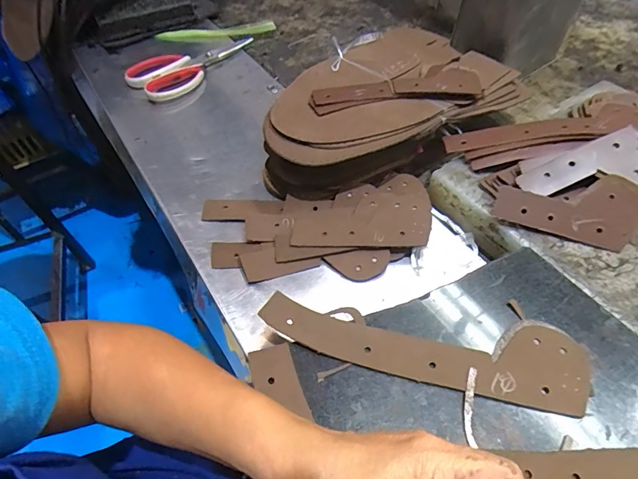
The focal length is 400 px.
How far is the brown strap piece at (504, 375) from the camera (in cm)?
31.1
